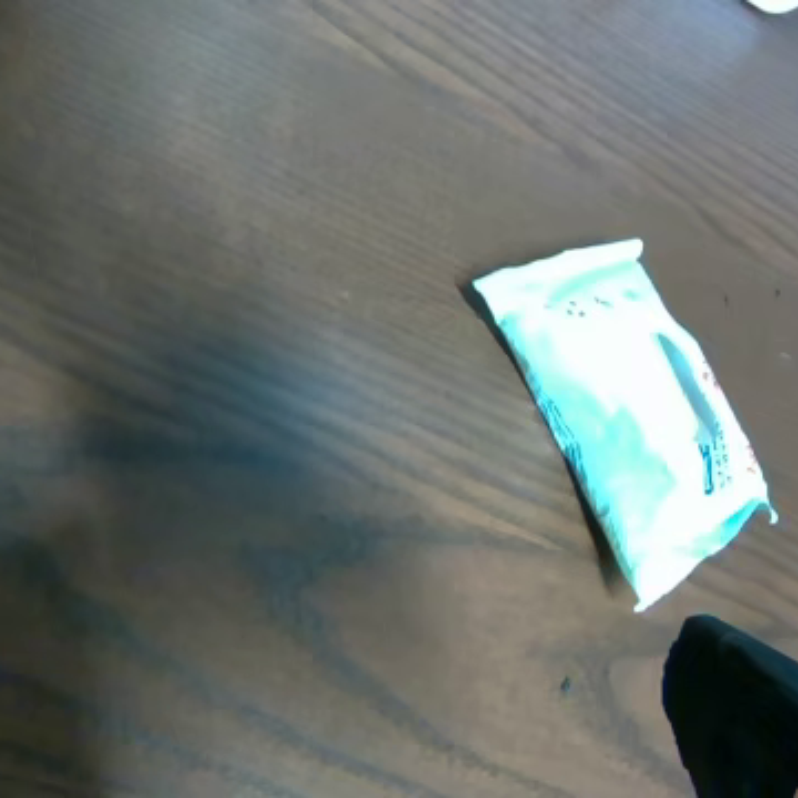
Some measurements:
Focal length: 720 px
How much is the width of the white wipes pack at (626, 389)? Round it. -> Approximately 6 cm
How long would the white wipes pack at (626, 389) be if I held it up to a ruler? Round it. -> Approximately 12 cm
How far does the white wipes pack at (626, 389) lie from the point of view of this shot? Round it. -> Approximately 25 cm
